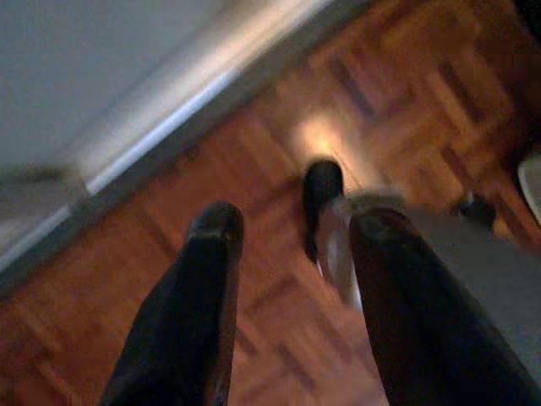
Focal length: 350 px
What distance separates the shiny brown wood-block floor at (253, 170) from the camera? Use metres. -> approx. 0.627 m
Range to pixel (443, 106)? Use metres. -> approx. 0.614 m
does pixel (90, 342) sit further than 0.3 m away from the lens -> yep
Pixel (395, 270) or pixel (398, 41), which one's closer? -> pixel (395, 270)
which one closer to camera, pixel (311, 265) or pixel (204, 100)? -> pixel (204, 100)
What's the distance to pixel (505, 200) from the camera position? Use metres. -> approx. 0.637 m
